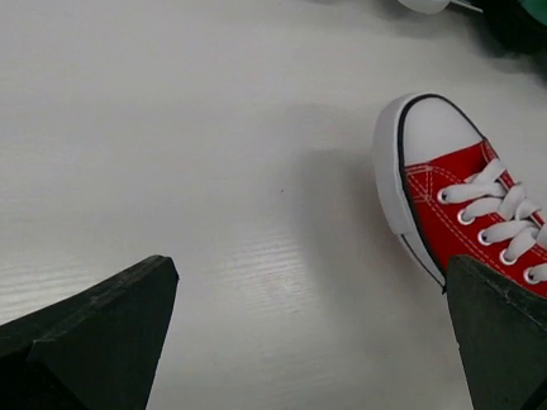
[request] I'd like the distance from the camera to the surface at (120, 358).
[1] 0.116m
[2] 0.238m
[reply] 1
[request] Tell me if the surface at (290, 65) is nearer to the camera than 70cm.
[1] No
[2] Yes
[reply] 2
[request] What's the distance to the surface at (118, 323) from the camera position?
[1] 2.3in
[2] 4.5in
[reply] 2
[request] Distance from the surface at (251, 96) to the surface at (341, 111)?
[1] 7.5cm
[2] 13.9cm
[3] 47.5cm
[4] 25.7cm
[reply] 1
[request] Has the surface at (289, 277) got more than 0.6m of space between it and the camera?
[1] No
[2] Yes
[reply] 1
